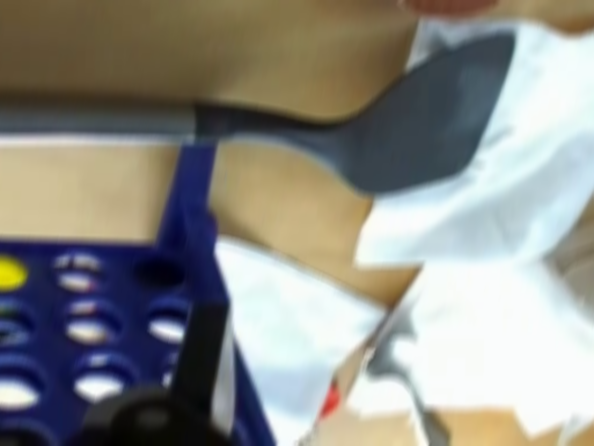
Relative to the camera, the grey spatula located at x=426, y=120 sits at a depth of 44.7 cm.
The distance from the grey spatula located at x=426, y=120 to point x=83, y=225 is 18.8 cm.
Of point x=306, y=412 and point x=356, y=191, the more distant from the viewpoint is point x=306, y=412.
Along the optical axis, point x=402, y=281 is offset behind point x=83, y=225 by 10.8 cm.
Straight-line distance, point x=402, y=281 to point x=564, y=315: 10.8 cm.
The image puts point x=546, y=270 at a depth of 55.1 cm.
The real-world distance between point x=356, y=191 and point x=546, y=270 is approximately 17.5 cm.
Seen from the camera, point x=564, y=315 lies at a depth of 55.1 cm.
